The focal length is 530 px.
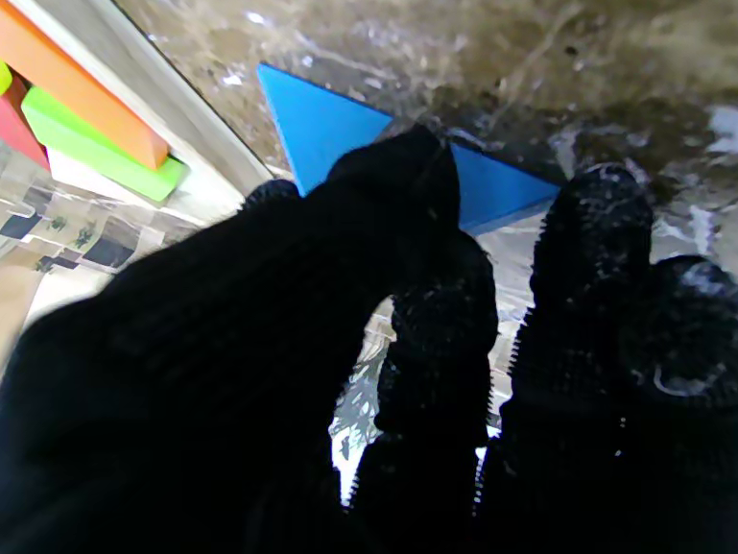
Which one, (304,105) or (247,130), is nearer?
(304,105)

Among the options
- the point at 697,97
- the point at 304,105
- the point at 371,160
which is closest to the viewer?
the point at 697,97

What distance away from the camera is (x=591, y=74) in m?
0.07

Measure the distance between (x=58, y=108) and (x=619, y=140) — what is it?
15.8 centimetres

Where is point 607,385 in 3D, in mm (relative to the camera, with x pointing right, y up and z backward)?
(45, -20, -99)

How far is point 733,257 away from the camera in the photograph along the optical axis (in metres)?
0.10

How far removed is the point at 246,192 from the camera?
0.15 m

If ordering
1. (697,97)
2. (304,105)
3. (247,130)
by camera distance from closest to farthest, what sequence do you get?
1. (697,97)
2. (304,105)
3. (247,130)

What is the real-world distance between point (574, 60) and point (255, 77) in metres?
0.07

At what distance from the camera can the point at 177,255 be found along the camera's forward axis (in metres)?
0.06

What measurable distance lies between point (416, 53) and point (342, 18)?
0.50 inches

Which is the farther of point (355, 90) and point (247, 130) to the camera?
point (247, 130)

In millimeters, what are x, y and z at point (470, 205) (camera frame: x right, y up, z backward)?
(24, 17, -123)

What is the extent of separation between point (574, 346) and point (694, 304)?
24 millimetres

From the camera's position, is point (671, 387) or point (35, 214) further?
point (35, 214)

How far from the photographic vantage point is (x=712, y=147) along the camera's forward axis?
73mm

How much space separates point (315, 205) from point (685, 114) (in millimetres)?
52

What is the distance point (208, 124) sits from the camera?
0.13m

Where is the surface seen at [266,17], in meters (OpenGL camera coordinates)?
(-0.018, 0.045, -0.090)

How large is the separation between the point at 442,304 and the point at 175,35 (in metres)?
0.08

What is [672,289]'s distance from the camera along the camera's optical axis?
82 millimetres

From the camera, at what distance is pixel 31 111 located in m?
0.16

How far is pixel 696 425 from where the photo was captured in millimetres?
87
